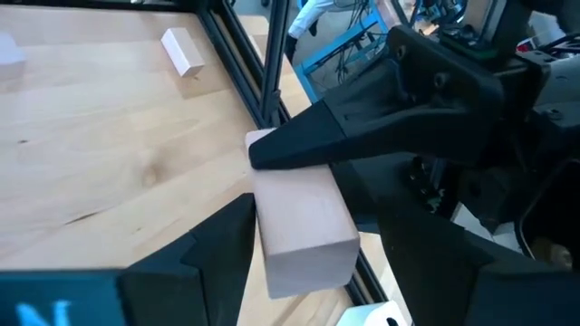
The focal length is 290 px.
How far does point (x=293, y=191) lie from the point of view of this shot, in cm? 10.2 centimeters.
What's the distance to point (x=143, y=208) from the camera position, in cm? 32.8 centimeters.
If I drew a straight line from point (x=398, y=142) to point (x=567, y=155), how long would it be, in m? 0.062 meters.
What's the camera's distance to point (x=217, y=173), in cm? 41.6 centimeters.
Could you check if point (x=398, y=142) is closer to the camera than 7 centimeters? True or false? False.
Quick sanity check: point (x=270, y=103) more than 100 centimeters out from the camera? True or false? False.
